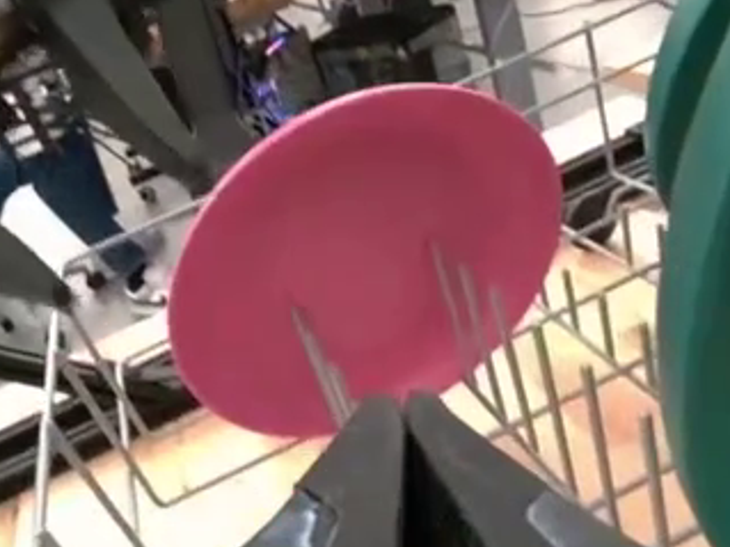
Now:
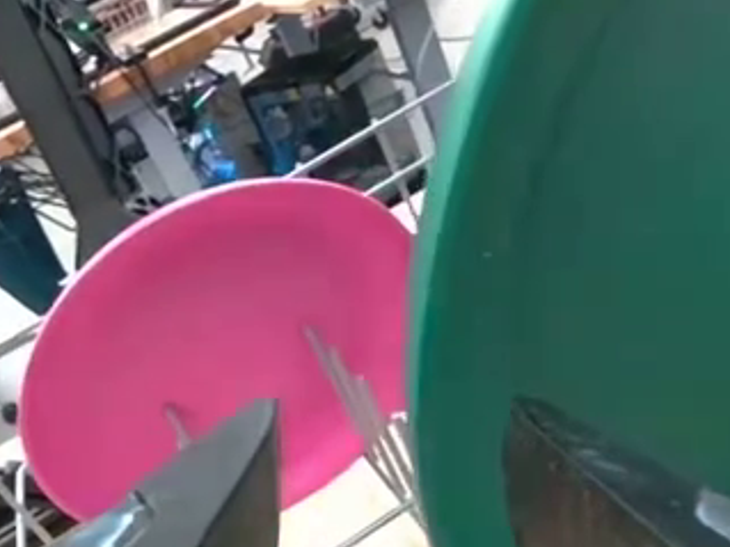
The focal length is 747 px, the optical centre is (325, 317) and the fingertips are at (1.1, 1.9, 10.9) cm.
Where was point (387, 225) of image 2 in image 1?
[531, 143]
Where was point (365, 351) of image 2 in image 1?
[491, 268]
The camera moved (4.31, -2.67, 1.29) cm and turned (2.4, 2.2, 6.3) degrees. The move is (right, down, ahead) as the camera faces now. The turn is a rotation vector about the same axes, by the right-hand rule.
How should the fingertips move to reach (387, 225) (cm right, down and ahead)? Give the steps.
Same point in image 1: (531, 143)
Lens distortion: small
Without the rotation = (531, 143) rotated by (-2.4, -2.2, -6.3) degrees = (481, 158)
Disparity in x = 481 - 387 = 94 px
Pixels from centre = 481 - 325 = 156 px
Depth = (focal length · move right - pixels from centre · move ahead) / disparity = (747 · 4.31 - 156 · 1.29) / 94 = (3219.57 - 201.24) / 94 = 3018.33 / 94 = 32.1 cm
Right of the camera = (x - centre x) · depth / focal length = (387 - 325) · 32.1 / 747 = 2.7 cm
Down from the camera = (y - centre y) · depth / focal length = (225 - 317) · 32.1 / 747 = -4.0 cm
From the fingertips = (right, down, depth) - fingertips = (2.7, -4.0, 32.1) - (1.1, 1.9, 10.9) = (1.6, -5.9, 21.2) cm
Would the fingertips close on that exact spot? no
